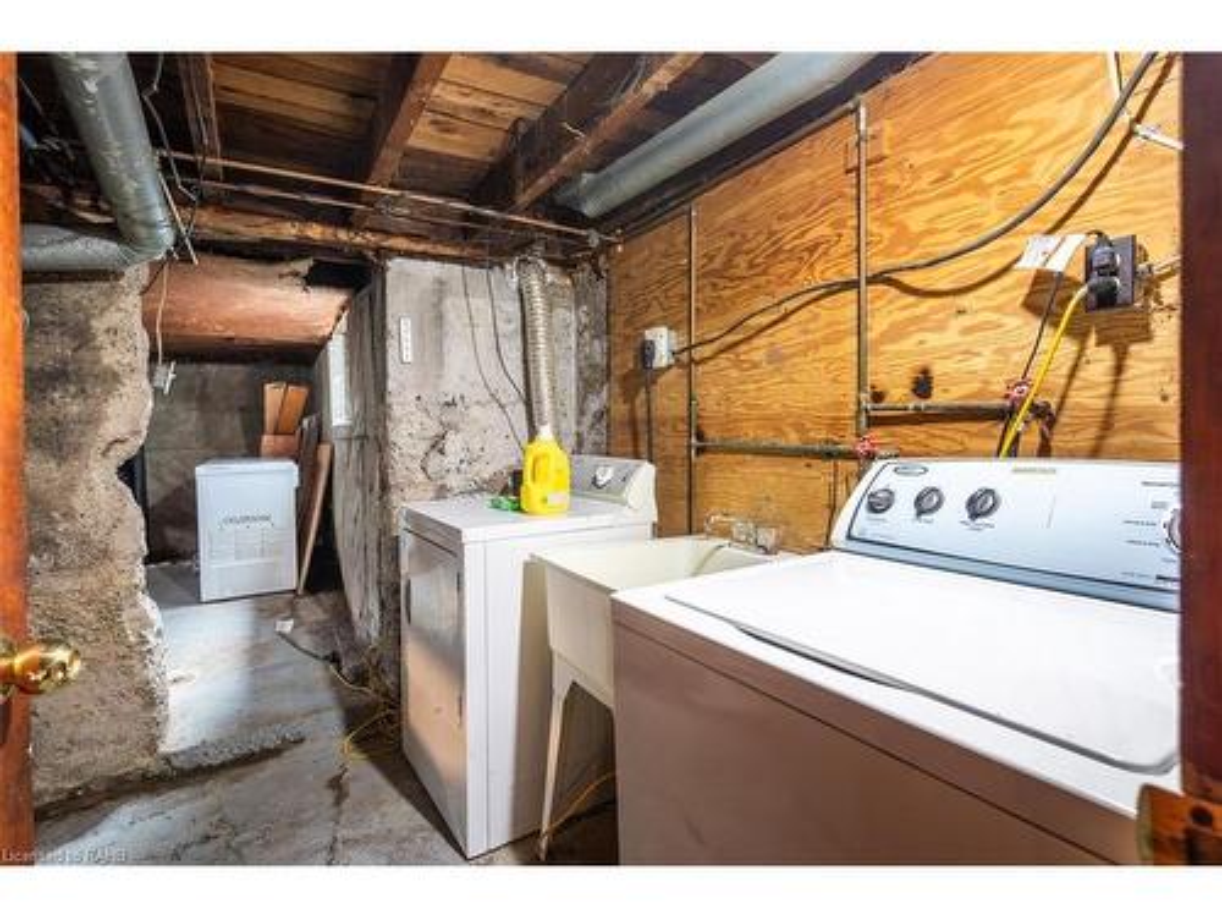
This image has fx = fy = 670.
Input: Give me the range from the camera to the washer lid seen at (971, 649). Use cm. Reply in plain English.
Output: About 70.8 centimeters.
